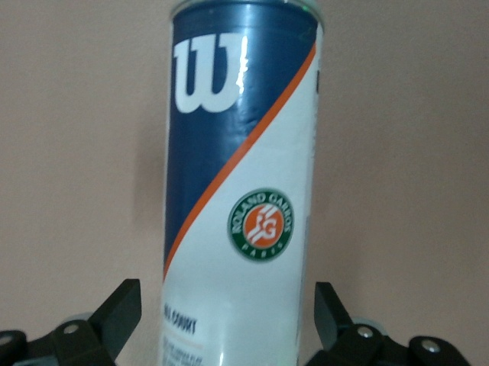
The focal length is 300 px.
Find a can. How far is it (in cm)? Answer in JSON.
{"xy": [243, 93], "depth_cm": 11.1}
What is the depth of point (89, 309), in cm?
19.5
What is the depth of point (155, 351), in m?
0.197
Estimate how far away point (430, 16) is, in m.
0.183
